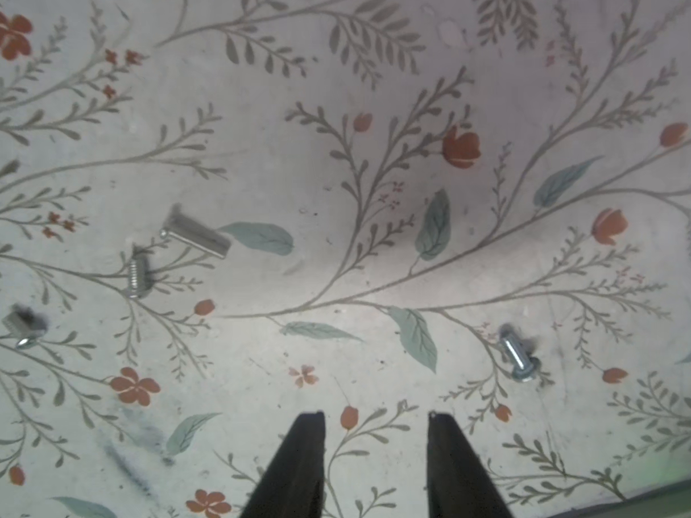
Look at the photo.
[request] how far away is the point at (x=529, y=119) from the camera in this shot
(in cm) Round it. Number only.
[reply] 11
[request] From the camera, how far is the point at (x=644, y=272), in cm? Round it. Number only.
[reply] 13
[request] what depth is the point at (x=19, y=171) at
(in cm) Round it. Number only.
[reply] 14
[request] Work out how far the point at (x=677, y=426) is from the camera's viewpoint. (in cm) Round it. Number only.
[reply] 15
